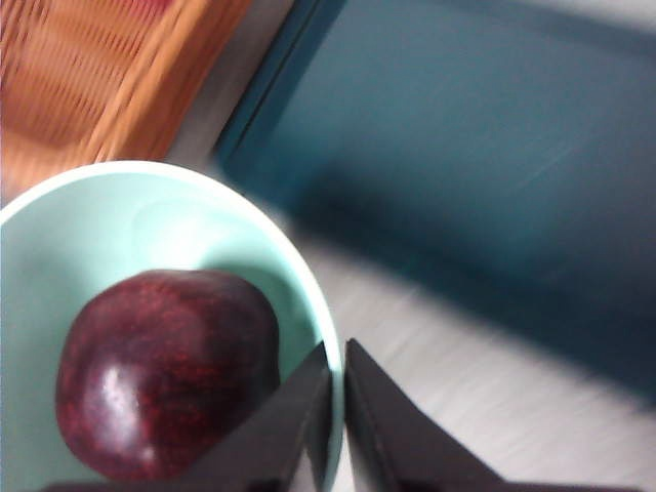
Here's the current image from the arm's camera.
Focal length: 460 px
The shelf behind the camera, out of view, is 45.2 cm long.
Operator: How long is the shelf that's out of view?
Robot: 45.2 cm
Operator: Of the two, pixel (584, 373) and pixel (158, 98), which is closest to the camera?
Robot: pixel (584, 373)
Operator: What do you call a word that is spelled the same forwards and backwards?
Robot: A palindrome
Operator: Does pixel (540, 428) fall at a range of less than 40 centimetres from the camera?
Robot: yep
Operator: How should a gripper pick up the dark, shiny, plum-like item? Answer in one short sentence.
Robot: Grip it gently around its sides so that it isn't squashed or dropped.
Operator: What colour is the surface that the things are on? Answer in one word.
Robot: Grey
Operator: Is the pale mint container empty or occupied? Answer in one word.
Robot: Occupied
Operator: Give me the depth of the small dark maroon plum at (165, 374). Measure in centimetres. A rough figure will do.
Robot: 11 centimetres
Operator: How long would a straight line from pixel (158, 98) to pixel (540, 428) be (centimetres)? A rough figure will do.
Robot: 24 centimetres
